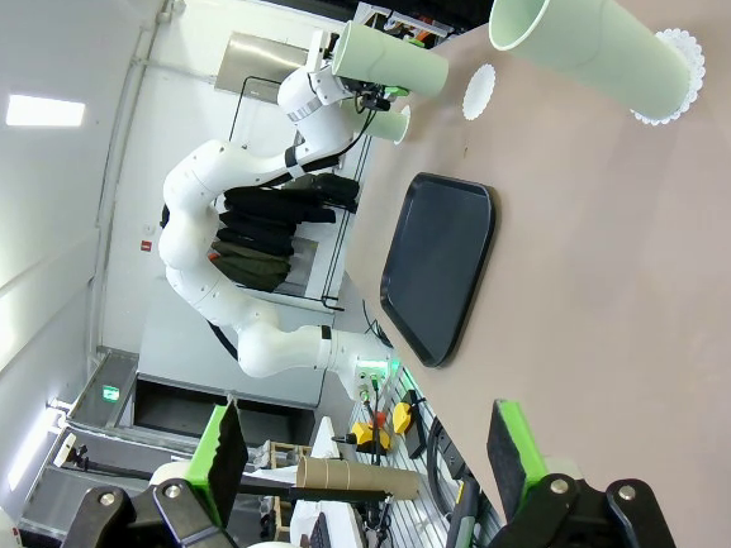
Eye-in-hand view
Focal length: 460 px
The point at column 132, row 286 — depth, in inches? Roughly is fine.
roughly 171 inches
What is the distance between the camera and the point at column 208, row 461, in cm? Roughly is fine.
roughly 11 centimeters
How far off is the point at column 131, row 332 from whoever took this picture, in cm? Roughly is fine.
roughly 446 centimeters
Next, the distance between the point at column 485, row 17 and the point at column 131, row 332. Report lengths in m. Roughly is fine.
roughly 4.40 meters
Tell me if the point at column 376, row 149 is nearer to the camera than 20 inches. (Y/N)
N
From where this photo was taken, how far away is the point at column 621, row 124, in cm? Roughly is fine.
roughly 37 centimeters
